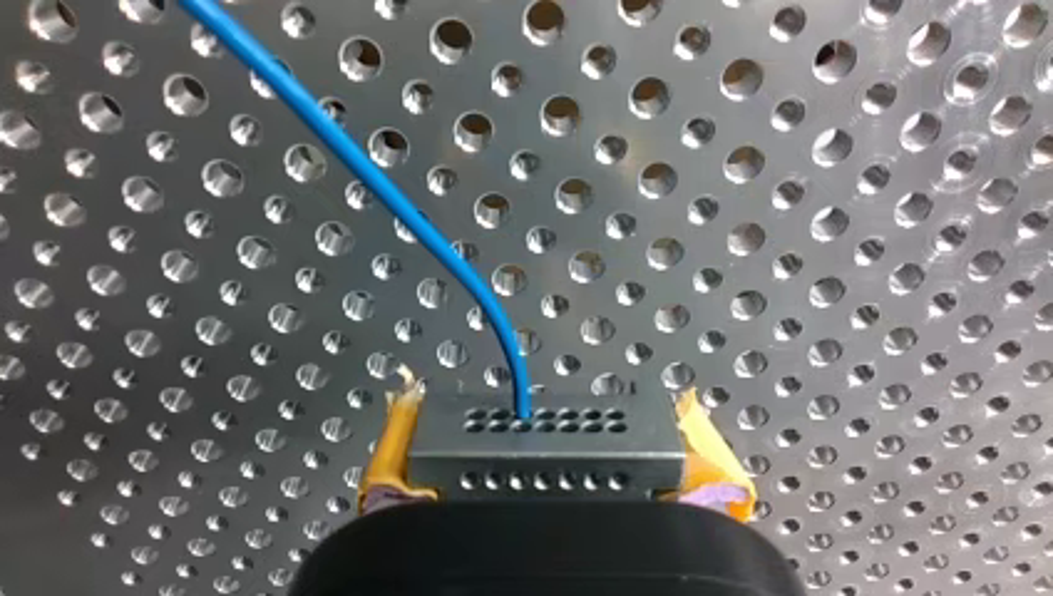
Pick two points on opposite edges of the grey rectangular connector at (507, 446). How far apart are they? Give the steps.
True size ≈ 3.9 cm
Endpoints: (413, 446), (681, 446)
Apparent size = 681 − 413 = 268 px
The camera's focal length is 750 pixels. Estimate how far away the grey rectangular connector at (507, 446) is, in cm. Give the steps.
Distance = focal length × true size ÷ apparent size = 750 × 3.9 ÷ 268 = 10.9 cm
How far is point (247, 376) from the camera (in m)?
0.209
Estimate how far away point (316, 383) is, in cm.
21.2
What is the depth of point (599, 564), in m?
0.077
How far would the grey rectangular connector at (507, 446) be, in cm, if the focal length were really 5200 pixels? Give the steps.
Distance = focal length × true size ÷ apparent size = 5200 × 3.9 ÷ 268 = 75.7 cm
